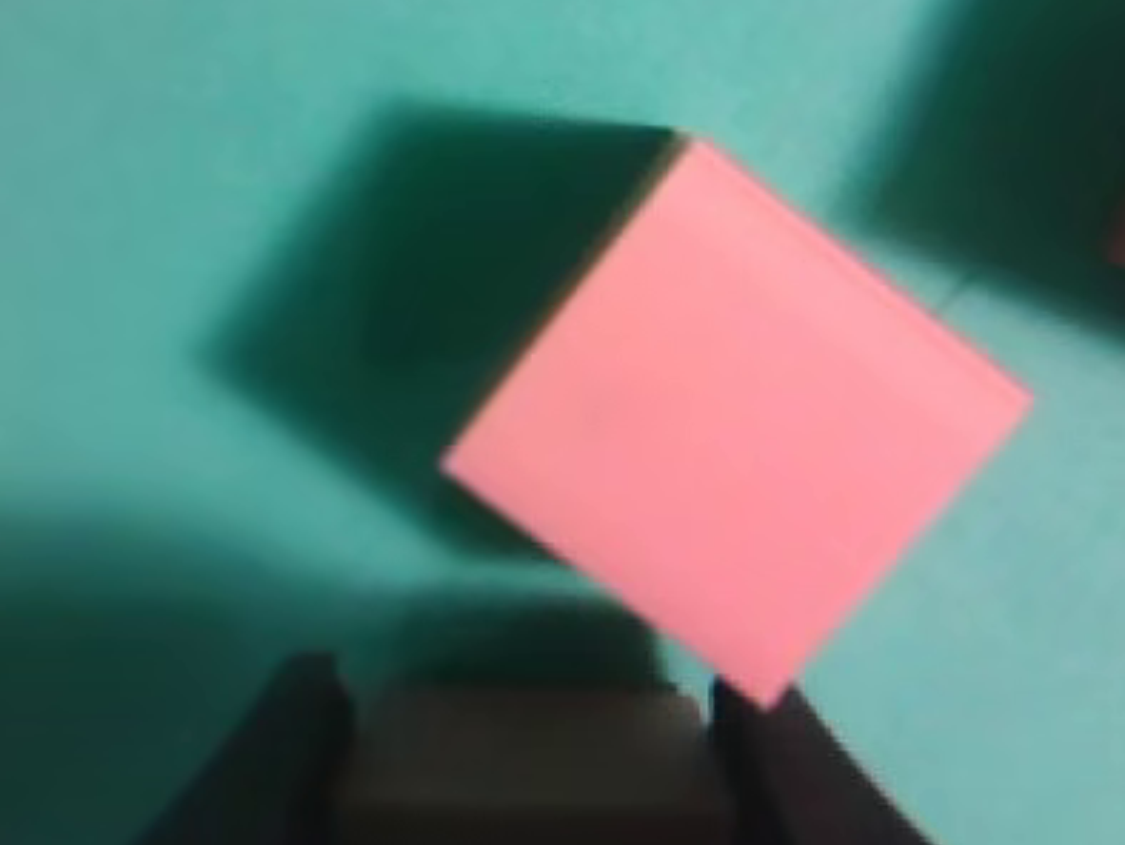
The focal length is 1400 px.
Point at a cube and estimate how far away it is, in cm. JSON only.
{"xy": [738, 421], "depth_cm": 10.0}
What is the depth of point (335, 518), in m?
0.135
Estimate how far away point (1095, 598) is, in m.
0.133
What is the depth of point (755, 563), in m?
0.102
